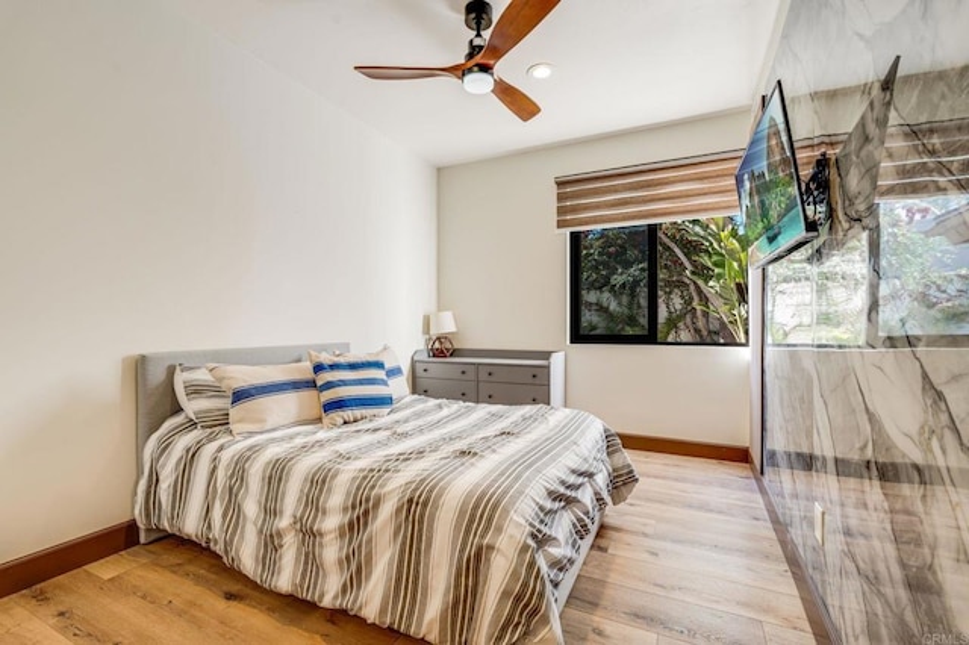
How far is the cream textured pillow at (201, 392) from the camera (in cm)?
223.0
